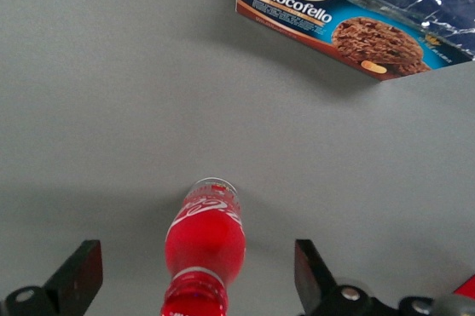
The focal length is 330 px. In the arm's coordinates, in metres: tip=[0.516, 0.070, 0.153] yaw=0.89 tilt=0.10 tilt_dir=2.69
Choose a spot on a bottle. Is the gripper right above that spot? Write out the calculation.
Bottle: pixel (205, 245)
Going straight down, the gripper lands at: (203, 212)
Error right in the image ≈ 0.003 m
Error up in the image ≈ -0.013 m
Image right, in the arm's axes = (cos(yaw), sin(yaw)) = (cos(0.89), sin(0.89)) = (0.629, 0.777)
Image up, in the arm's axes = (-sin(yaw), cos(yaw)) = (-0.777, 0.629)
Move = error right × image right + error up × image up = 0.003 × (0.629, 0.777) + (-0.013) × (-0.777, 0.629) = (0.012, -0.006) m
Goal = tip + move = (0.516, 0.070) + (0.012, -0.006) = (0.528, 0.064) m
Length of the move = √(0.012² + (-0.006)²) = 0.013 m
Lined up (within 0.02 m)? 0.013 < 0.02, so yes
